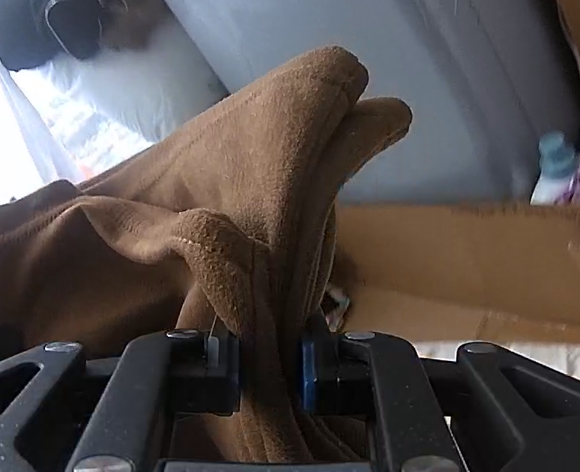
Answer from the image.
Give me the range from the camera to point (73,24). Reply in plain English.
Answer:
I'd say 86.6 centimetres.
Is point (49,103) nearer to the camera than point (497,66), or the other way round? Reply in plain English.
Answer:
Should be point (497,66).
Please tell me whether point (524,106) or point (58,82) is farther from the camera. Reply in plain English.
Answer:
Point (58,82).
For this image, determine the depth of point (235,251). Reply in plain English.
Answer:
Depth: 11.7 centimetres.
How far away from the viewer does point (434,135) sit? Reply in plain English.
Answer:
It's roughly 73.6 centimetres from the lens.
